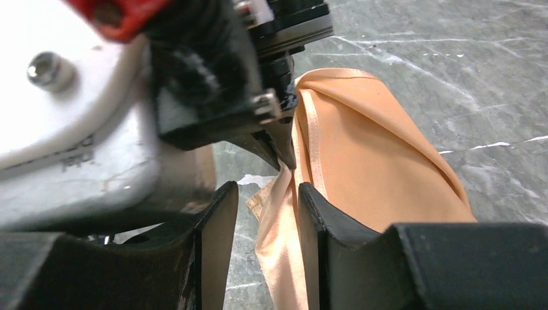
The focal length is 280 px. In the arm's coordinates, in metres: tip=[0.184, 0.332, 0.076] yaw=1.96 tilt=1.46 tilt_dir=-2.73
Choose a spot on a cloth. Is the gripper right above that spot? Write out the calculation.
Cloth: at (369, 161)
Where the gripper would land: (287, 229)
Gap right in the image ≈ 0.065 m
Gap up in the image ≈ 0.047 m
Image right, in the arm's axes = (cos(yaw), sin(yaw)) = (cos(1.96), sin(1.96)) = (-0.379, 0.925)
Image up, in the arm's axes = (-sin(yaw), cos(yaw)) = (-0.925, -0.379)
Move = gap right × image right + gap up × image up = 0.065 × (-0.379, 0.925) + 0.047 × (-0.925, -0.379) = (-0.068, 0.042) m
Goal = tip + move = (0.184, 0.332) + (-0.068, 0.042) = (0.116, 0.374) m
Distance to move = √((-0.068)² + 0.042²) = 0.080 m
Lined up (within 0.02 m)? 0.080 ≥ 0.02, so no
